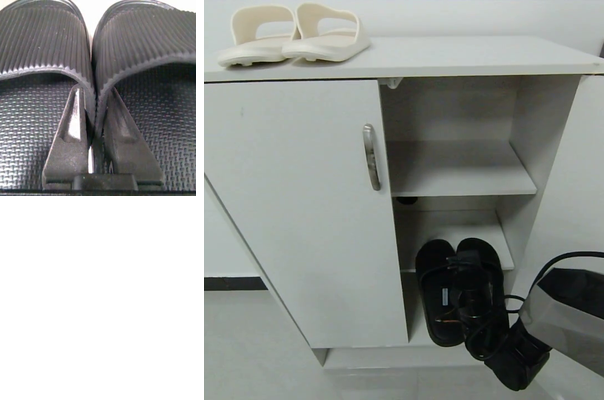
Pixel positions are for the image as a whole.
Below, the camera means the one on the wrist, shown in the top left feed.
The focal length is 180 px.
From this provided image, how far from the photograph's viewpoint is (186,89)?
0.13 metres

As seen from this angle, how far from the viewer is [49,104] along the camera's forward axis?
0.395ft

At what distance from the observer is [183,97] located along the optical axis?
0.13 meters

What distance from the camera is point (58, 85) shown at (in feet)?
0.41

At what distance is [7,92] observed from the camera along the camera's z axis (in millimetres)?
118

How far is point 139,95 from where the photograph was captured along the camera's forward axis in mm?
130

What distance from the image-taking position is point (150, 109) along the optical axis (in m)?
0.13
